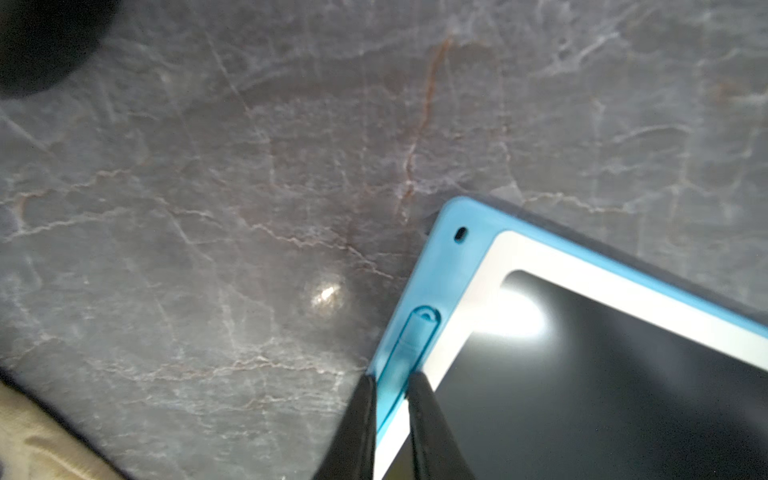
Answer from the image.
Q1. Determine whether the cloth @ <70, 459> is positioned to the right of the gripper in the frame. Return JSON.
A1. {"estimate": false}

